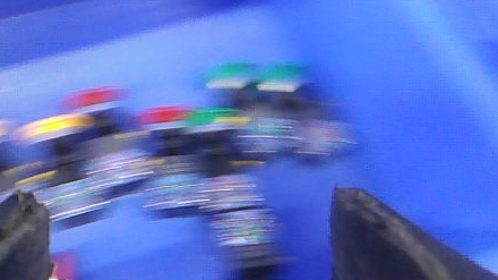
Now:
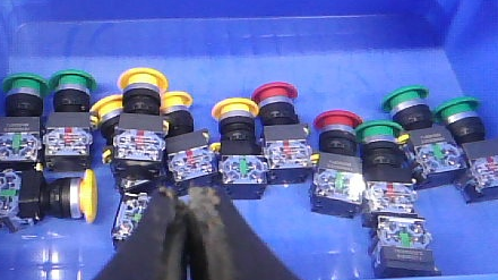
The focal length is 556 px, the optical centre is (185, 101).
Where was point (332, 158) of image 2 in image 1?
[168, 161]
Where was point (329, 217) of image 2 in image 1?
[177, 220]
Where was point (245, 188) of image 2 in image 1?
[81, 218]
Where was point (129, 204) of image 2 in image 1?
out of view
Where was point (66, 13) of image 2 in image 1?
out of view
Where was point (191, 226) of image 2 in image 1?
on the gripper
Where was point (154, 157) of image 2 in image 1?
out of view
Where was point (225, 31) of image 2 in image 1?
[36, 29]
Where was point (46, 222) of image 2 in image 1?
out of view
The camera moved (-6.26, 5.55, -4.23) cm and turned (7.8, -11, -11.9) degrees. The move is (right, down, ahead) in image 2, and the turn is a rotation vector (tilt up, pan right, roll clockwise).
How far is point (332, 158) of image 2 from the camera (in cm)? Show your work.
Match in image 1: (168, 161)
Lens distortion: small
Without the rotation = (168, 161) rotated by (-7.8, 11, 11.9) degrees = (255, 246)
Parallax in y = 246 - 158 = 88 px
Pixels from centre = 246 - 101 = 145 px
Depth = (focal length * move down - pixels from centre * move ahead) / parallax = (556 * 5.55 - 145 * (-4.23)) / 88 = (3085.8 - (-613.35)) / 88 = 3699.15 / 88 = 42.0 cm
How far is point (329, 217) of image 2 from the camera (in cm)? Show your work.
Match in image 1: (177, 220)
Lens distortion: small
Without the rotation = (177, 220) rotated by (-7.8, 11, 11.9) degrees = (252, 311)
Parallax in y = 311 - 217 = 94 px
Pixels from centre = 311 - 101 = 210 px
Depth = (focal length * move down - pixels from centre * move ahead) / parallax = (556 * 5.55 - 210 * (-4.23)) / 94 = (3085.8 - (-888.3)) / 94 = 3974.1 / 94 = 42.3 cm
